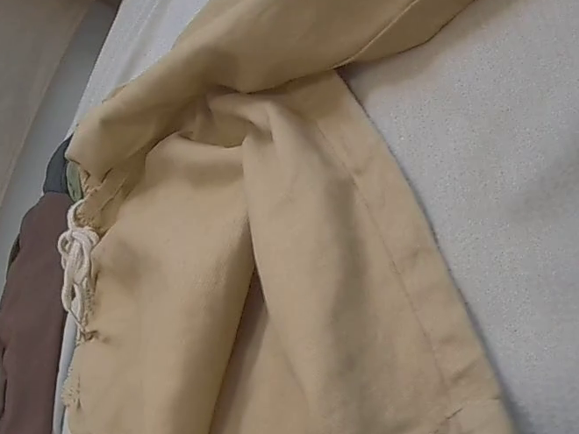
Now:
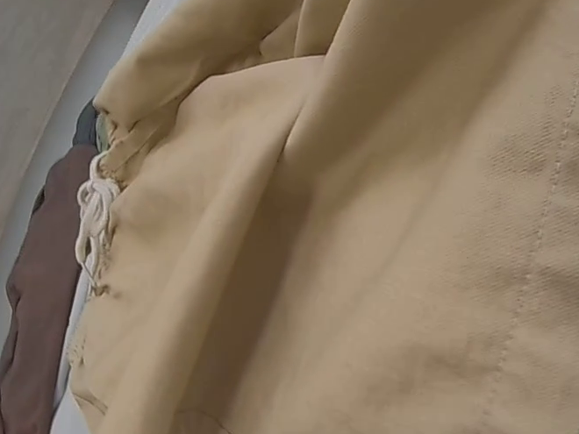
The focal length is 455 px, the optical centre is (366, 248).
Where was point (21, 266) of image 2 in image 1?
[3, 317]
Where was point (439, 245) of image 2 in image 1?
[400, 270]
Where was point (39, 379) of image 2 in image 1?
[35, 425]
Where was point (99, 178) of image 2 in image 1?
[77, 227]
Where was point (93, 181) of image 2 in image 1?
[72, 231]
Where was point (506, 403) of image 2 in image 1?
[465, 394]
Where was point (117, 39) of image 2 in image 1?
[76, 81]
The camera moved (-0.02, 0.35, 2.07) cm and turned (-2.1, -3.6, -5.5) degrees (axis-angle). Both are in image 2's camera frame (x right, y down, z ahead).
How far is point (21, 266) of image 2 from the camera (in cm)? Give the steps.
In image 1: (3, 317)
Lens distortion: too large to triangulate
Depth ≈ 47.0 cm
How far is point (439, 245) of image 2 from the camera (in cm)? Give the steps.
In image 1: (400, 270)
Lens distortion: small
Corrected for the turn = (400, 270) rotated by (2.1, 3.6, 5.5) degrees = (427, 258)
Shift in y = 258 - 245 = 13 px
Pixels from centre = 258 - 248 = 10 px
Depth = (focal length · move down - pixels from centre · move ahead) / shift = (455 · 0.35 - 10 · 2.07) / 13 = (159.25 - 20.7) / 13 = 138.55 / 13 = 10.7 cm
